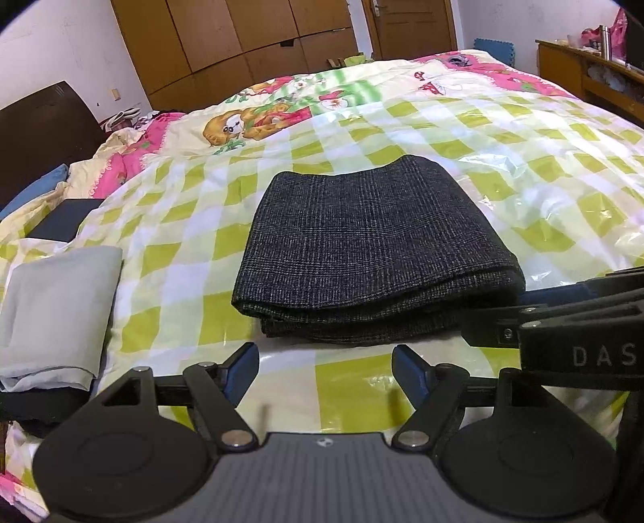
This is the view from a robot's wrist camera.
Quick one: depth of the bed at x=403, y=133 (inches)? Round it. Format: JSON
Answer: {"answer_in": 18}
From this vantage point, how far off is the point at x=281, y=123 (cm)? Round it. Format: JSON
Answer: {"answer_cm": 64}
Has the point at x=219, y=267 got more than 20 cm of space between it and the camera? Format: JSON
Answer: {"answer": true}
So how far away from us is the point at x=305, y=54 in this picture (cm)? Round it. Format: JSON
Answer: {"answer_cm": 178}
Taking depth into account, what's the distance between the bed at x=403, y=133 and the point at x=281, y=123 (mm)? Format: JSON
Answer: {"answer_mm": 320}
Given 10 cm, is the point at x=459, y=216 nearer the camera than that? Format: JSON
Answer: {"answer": false}
